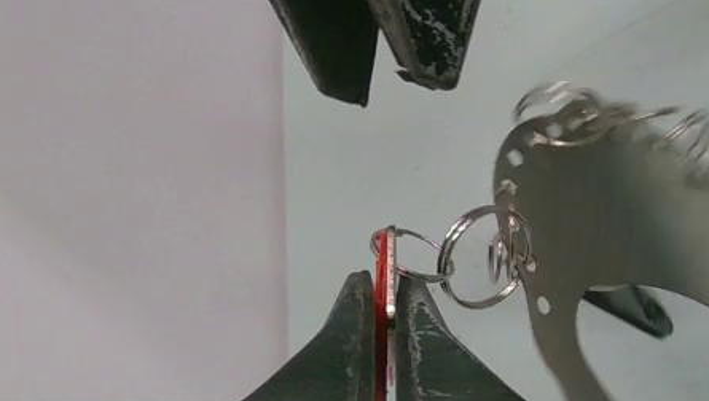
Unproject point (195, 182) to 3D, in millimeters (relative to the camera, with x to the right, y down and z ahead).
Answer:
(-168, -19, 741)

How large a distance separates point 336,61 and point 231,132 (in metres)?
0.616

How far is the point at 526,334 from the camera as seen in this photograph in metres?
0.467

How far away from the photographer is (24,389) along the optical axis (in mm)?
621

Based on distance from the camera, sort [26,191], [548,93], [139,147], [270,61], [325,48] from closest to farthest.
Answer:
[325,48] < [548,93] < [26,191] < [139,147] < [270,61]

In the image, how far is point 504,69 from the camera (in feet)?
1.665

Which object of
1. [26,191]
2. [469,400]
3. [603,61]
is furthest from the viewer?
[26,191]

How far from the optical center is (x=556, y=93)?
0.464 meters

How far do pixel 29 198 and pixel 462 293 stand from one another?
1.343 feet

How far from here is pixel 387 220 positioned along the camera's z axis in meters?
0.618

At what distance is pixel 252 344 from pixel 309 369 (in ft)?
2.214

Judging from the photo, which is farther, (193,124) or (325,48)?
(193,124)

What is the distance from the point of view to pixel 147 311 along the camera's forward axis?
2.268 ft

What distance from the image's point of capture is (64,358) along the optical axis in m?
0.642

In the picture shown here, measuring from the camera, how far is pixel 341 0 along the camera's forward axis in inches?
6.85

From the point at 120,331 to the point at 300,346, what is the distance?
7.09 inches

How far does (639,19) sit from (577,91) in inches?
2.34

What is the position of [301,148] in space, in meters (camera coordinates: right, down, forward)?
(-0.056, -0.057, 0.762)

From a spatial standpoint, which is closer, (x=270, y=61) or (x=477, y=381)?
(x=477, y=381)

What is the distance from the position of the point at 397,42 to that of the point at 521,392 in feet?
1.239

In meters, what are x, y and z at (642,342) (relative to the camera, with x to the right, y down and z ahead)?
(0.170, 0.084, 0.391)

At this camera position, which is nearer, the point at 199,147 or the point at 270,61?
the point at 199,147

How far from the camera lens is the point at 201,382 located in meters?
0.708
